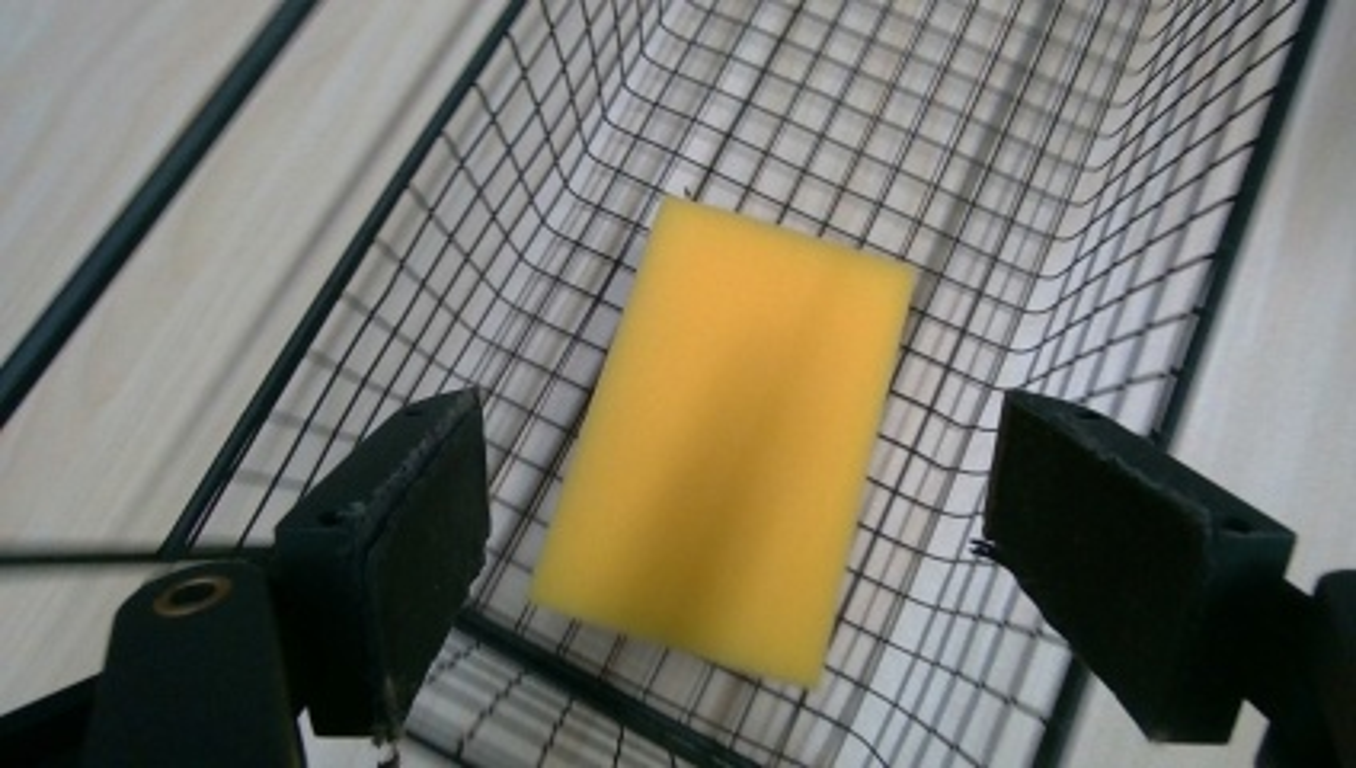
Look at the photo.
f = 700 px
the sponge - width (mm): 65
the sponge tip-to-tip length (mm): 100
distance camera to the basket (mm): 214
